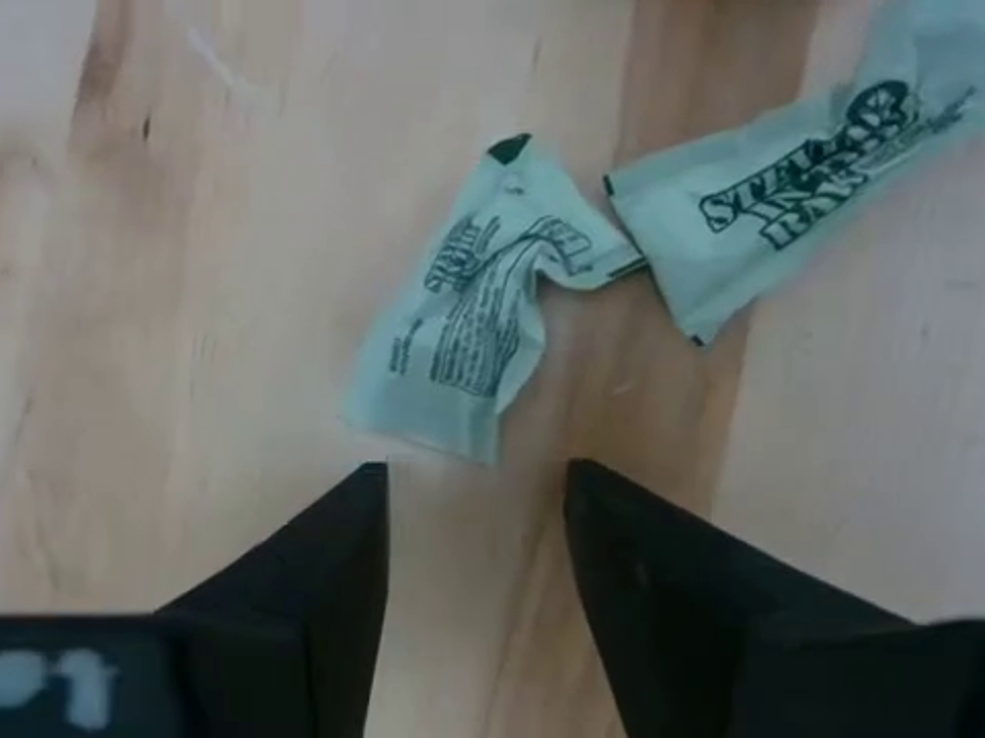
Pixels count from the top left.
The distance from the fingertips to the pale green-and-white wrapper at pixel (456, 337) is 3 cm.
